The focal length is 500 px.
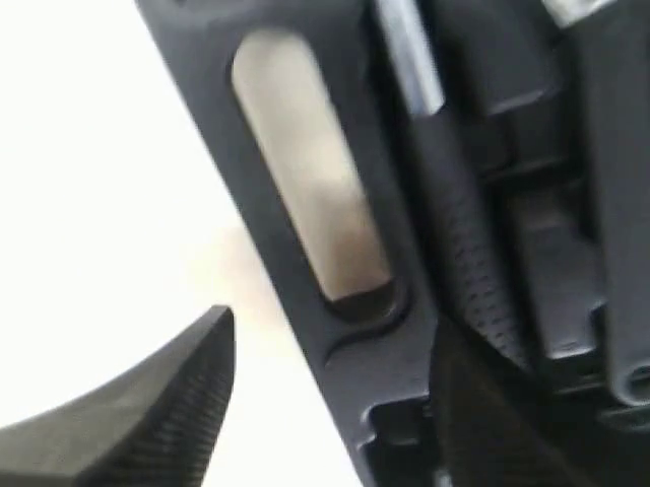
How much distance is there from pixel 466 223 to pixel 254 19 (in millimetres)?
81

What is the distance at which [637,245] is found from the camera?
0.474 ft

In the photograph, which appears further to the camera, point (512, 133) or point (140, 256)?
point (140, 256)

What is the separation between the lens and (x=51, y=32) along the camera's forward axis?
0.157 meters

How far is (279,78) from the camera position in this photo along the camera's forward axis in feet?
0.486

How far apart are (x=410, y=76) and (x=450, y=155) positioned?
2.4 cm

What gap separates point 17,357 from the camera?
0.723ft

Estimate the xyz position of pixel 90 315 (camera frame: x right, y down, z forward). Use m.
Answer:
(-0.096, 0.037, 0.207)

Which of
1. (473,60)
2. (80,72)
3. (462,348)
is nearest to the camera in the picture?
(462,348)

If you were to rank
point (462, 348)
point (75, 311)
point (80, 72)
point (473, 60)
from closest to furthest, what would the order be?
1. point (462, 348)
2. point (473, 60)
3. point (80, 72)
4. point (75, 311)

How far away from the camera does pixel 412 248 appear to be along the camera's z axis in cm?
15.0

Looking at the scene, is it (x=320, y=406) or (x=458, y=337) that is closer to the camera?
(x=458, y=337)

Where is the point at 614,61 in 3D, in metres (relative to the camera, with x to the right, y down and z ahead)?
(0.073, -0.041, 0.127)

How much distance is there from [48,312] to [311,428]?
12.2cm

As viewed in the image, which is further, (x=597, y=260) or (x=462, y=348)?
(x=597, y=260)

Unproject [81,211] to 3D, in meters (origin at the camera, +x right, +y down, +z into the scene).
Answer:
(-0.088, -0.005, 0.184)

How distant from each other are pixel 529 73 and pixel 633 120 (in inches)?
1.21

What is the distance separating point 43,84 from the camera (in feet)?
0.539

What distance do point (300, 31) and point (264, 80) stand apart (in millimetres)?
24

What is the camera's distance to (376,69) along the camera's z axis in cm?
13.1

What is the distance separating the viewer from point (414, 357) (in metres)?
0.168

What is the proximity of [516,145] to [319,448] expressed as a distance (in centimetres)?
16.3

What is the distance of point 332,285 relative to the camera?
0.175m
